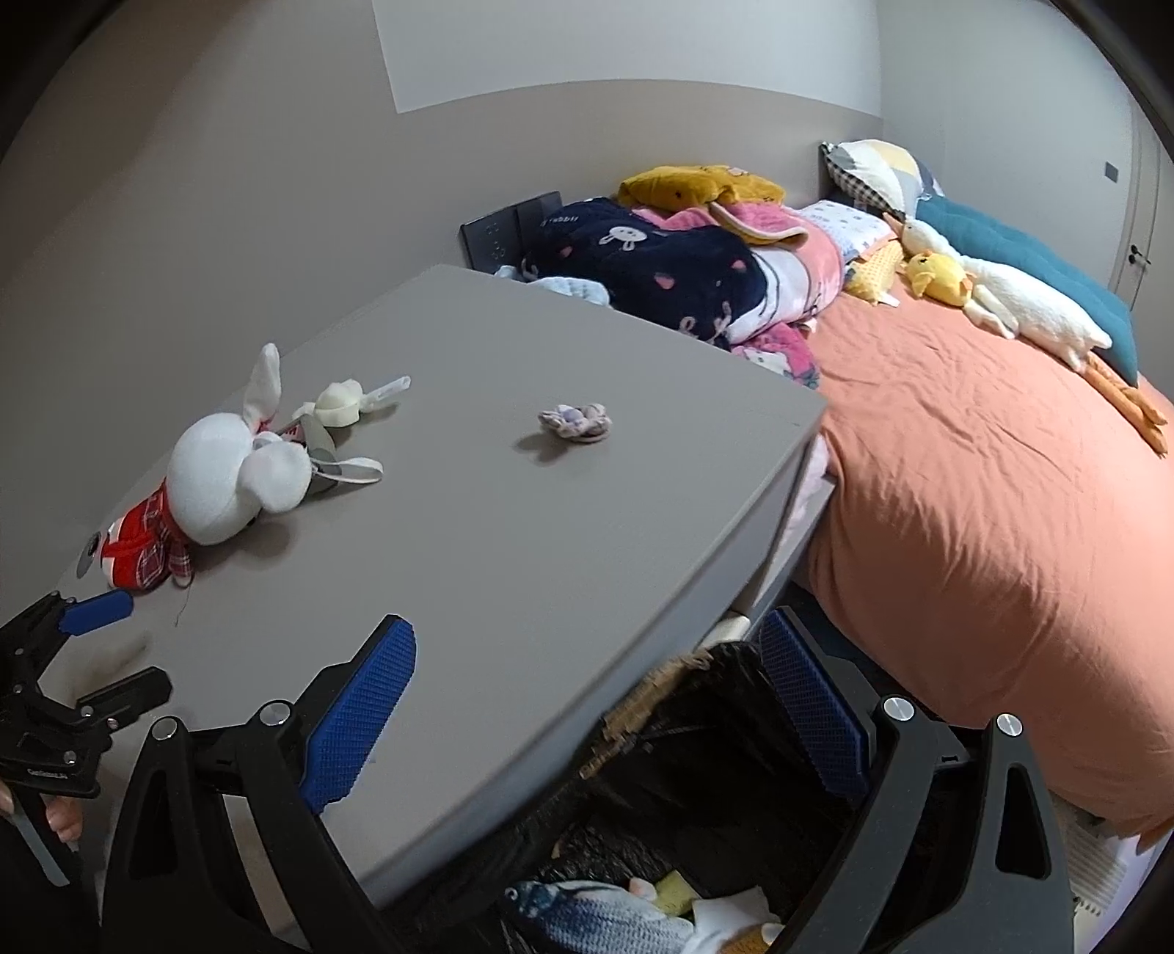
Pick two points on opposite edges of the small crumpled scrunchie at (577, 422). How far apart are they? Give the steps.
Physical size ≈ 3.9 cm
Opposite edges: (542, 426), (611, 423)
Size in the image = sqrt((611 - 542)^2 + (426 - 423)^2) = 69 px
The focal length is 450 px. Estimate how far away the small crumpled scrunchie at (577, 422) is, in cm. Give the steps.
Distance = focal length * physical size / size in the image = 450 * 3.9 / 69 = 25.4 cm
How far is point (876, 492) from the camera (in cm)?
57.1
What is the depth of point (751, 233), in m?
0.569
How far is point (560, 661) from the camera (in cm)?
17.9
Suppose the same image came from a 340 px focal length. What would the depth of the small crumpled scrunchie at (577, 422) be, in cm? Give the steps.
Distance = focal length * physical size / size in the image = 340 * 3.9 / 69 = 19.2 cm
